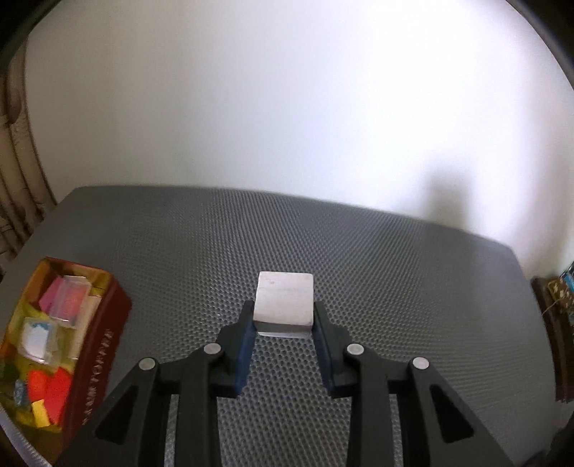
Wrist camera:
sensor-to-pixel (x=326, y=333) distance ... 9.1cm
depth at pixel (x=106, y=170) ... 41.0cm
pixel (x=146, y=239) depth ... 29.4cm
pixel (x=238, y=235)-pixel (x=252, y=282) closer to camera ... Pixel (x=252, y=282)
